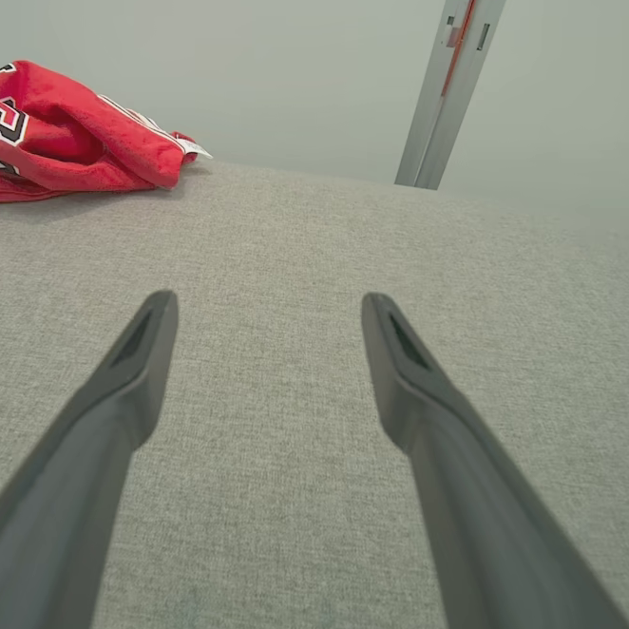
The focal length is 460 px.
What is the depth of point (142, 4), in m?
0.661
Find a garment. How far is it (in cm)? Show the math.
Location: (47, 142)
Opposite edges: (14, 62), (27, 199)
Span in the image = √((27 - 14)² + (199 - 62)²) = 138 px
Real span ≈ 9.9 cm
Distance = focal length · real span / span in the image = 460 · 9.9 / 138 = 33.0 cm
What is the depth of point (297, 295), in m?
0.286
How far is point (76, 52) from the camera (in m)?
0.709
